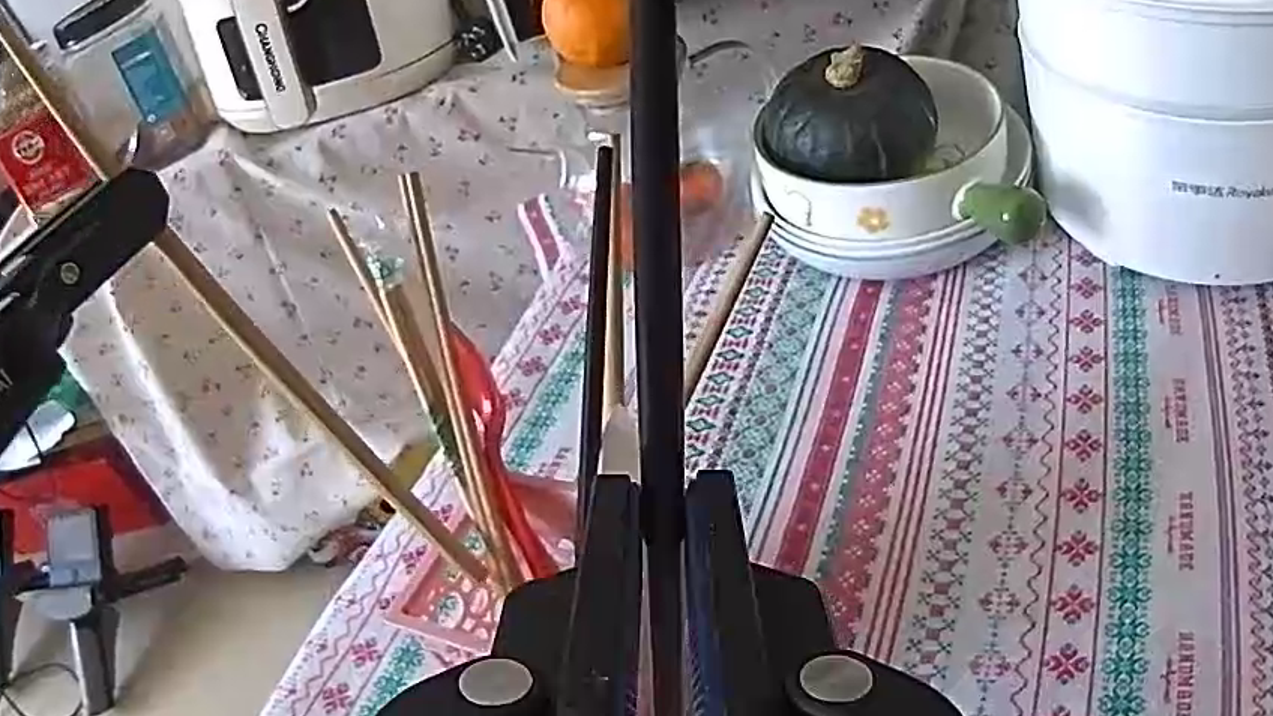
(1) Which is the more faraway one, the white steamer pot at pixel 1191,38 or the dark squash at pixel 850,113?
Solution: dark squash
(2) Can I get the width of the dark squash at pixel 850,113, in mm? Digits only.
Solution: 100
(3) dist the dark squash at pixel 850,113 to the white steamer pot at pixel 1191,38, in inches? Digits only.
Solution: 8
